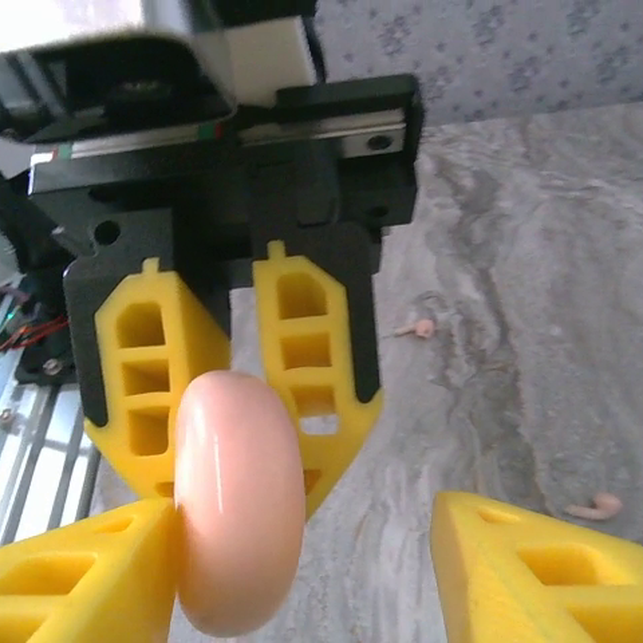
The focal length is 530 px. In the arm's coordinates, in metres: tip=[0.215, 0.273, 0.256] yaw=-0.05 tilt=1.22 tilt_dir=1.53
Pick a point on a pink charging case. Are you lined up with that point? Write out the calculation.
Pink charging case: pixel (239, 523)
Where the gripper would land if it went straight down: (306, 520)
Offset right in the image ≈ -0.010 m
Offset up in the image ≈ -0.004 m
Image right, in the arm's axes = (cos(yaw), sin(yaw)) = (cos(-0.05), sin(-0.05)) = (0.999, -0.050)
Image up, in the arm's axes = (-sin(yaw), cos(yaw)) = (0.050, 0.999)
Move = offset right · image right + offset up · image up = -0.010 · (0.999, -0.050) + (-0.004) · (0.050, 0.999) = (-0.010, -0.003) m
Target = tip + move = (0.215, 0.273) + (-0.010, -0.003) = (0.205, 0.270) m
Distance to move = √((-0.010)² + (-0.003)²) = 0.010 m
Lined up (within 0.02 m)? 0.010 < 0.02, so yes
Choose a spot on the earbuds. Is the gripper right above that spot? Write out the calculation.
Earbuds: pixel (598, 507)
Where the gripper would land if it went straight down: (306, 520)
Offset right in the image ≈ 0.171 m
Offset up in the image ≈ 0.101 m
Image right, in the arm's axes = (cos(yaw), sin(yaw)) = (cos(-0.05), sin(-0.05)) = (0.999, -0.050)
Image up, in the arm's axes = (-sin(yaw), cos(yaw)) = (0.050, 0.999)
Move = offset right · image right + offset up · image up = 0.171 · (0.999, -0.050) + 0.101 · (0.050, 0.999) = (0.176, 0.092) m
Target = tip + move = (0.215, 0.273) + (0.176, 0.092) = (0.391, 0.365) m
Distance to move = √(0.176² + 0.092²) = 0.199 m
Lined up (within 0.02 m)? 0.199 ≥ 0.02, so no
